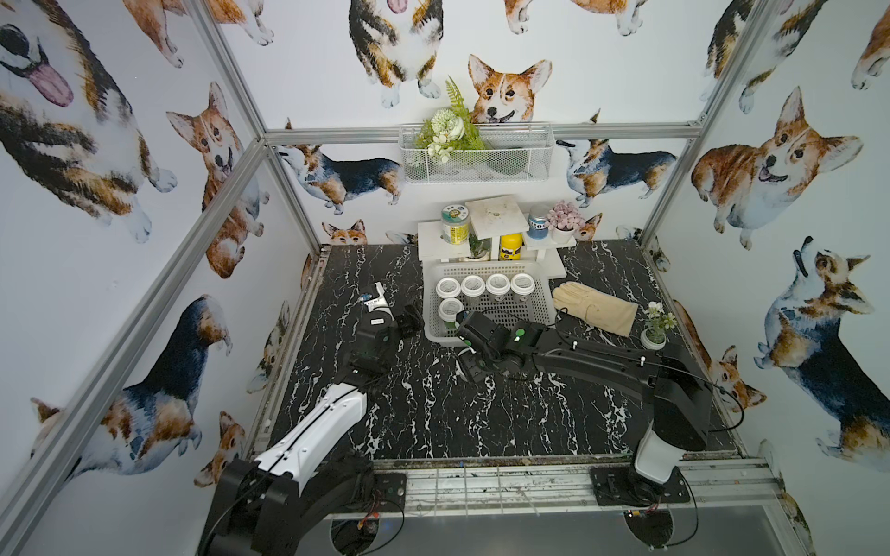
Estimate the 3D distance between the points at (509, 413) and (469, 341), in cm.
33.0
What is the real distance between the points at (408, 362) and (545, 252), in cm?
54.9
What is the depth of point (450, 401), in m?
0.89
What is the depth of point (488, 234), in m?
0.96
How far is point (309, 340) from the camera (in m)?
1.00
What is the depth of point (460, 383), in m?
0.92
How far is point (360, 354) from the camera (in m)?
0.63
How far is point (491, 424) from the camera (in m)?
0.85
